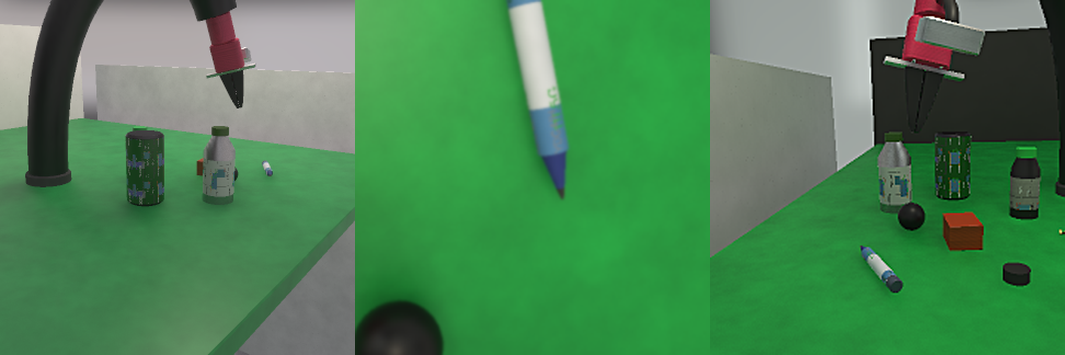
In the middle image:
which is deeper the ball at <396, 348> or the point at <507, 140>
Answer:
the point at <507, 140>
Estimate the distance from the camera to the point at <442, 52>. No need to be exact.
Answer:
22 cm
Quick one: depth of the marker at <536, 60>? No need to be exact.
Answer:
22 cm
